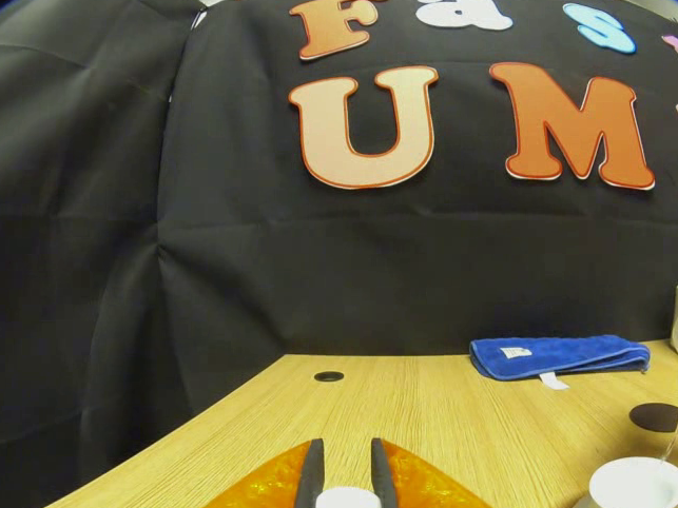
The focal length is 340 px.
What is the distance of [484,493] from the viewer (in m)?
0.214

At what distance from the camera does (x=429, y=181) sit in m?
0.650

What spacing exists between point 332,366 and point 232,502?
61.4cm

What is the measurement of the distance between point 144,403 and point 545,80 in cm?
115.4

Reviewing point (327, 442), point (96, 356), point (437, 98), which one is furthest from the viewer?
point (437, 98)

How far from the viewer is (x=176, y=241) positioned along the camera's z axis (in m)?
0.697

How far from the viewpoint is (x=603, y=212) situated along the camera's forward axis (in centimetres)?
53.9

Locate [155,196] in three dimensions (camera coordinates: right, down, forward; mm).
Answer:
(-409, -161, 674)

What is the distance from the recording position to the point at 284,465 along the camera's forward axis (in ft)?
0.348

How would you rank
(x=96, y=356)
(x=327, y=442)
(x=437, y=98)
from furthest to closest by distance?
(x=437, y=98) → (x=96, y=356) → (x=327, y=442)

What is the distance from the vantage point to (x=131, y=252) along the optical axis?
0.591 metres

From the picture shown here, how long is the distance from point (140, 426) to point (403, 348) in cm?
59.4

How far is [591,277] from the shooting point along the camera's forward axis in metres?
0.563

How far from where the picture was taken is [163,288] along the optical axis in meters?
0.680

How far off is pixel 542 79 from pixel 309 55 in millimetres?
542

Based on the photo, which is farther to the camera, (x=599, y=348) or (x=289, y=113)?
(x=289, y=113)

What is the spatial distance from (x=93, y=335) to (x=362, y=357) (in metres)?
0.558

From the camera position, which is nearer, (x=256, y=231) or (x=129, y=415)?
(x=129, y=415)

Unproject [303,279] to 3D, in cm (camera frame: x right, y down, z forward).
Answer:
(-7.7, 6.2, 72.2)

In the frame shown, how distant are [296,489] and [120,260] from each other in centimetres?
63.1

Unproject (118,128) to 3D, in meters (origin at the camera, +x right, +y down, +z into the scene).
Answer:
(-0.451, -0.319, 0.549)

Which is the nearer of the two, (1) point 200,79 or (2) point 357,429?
(2) point 357,429

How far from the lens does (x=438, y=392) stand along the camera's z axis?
0.494 meters
